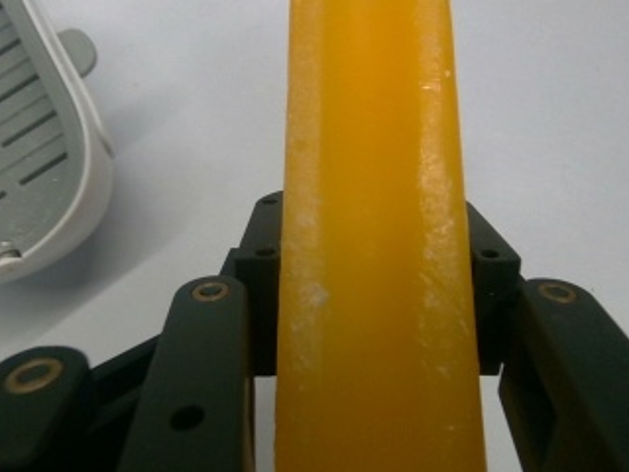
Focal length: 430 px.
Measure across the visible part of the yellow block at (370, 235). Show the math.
True span ~ 3.3 cm
Opposite edges: (284, 235), (466, 235)
Apparent span = 466 - 284 = 182 px
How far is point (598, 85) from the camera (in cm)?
24.2
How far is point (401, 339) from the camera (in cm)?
7.2
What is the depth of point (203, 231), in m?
0.193
